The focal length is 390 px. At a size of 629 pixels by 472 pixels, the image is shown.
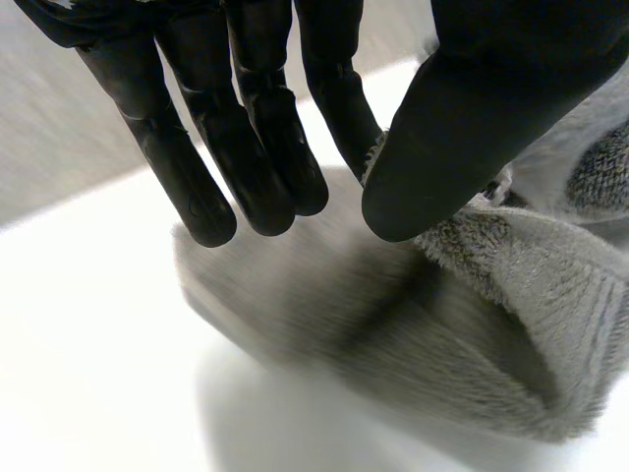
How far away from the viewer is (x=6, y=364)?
27.8cm

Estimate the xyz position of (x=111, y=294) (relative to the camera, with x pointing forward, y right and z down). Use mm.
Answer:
(325, -173, 47)

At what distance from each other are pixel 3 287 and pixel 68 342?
0.16 metres

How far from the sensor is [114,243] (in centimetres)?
40.6

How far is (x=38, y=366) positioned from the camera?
27.1 centimetres

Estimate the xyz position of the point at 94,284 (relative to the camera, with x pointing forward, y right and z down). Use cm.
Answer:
(34.3, -19.7, 4.1)

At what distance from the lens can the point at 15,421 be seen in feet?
0.77

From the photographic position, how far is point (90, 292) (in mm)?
334

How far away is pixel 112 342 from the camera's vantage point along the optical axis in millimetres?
276

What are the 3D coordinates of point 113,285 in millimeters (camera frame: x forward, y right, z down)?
(334, -176, 40)

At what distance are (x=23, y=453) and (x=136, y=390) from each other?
0.06 metres

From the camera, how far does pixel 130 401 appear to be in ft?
0.75

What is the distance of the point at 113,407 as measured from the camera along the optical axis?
22.9 cm

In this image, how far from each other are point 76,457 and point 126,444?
1.11 inches

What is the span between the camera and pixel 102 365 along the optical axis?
0.854 ft
